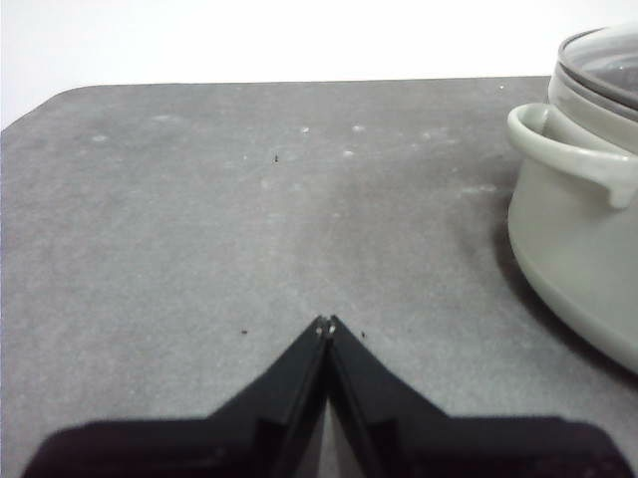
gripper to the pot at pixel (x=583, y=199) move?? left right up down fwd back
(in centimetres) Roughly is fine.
12 to the right, 1 up, 11 forward
